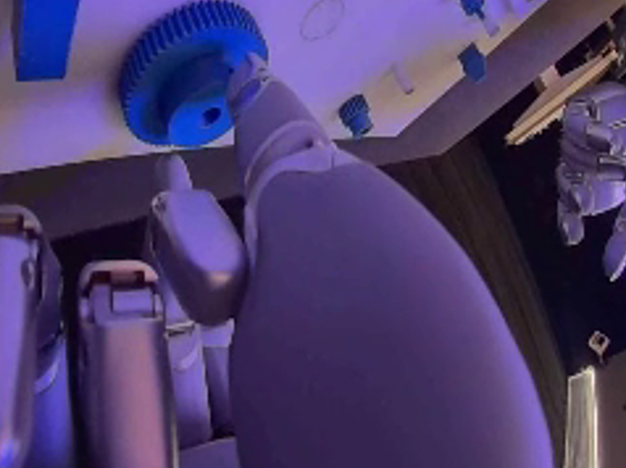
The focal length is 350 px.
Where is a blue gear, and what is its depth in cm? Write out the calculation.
Position in the image: (190, 72)
Edges: (152, 143), (224, 0)
Size in the image = √((224 − 152)² + (143 − 0)²) = 160 px
Real size ≈ 5.5 cm
Distance from the camera = focal length × real size ÷ size in the image = 350 × 5.5 ÷ 160 = 12.0 cm
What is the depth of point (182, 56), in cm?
11.4
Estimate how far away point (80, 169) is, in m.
0.16
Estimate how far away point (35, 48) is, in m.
0.07
